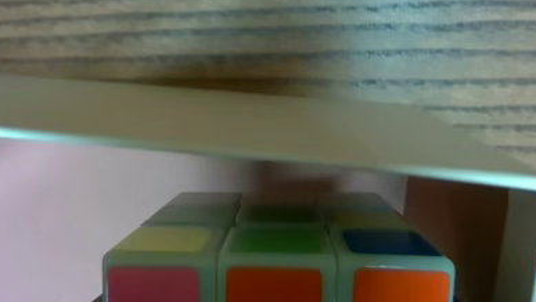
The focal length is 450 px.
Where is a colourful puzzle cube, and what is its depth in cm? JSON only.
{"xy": [277, 280], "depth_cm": 6.9}
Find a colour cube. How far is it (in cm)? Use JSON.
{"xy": [394, 270], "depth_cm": 6.8}
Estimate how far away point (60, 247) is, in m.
0.179
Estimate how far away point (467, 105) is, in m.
0.158
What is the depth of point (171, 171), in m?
0.169
